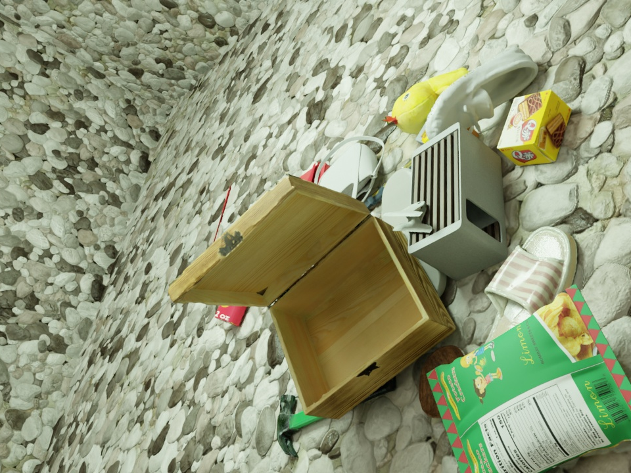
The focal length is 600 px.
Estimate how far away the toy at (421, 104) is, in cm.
129.7
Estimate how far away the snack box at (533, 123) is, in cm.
101.8
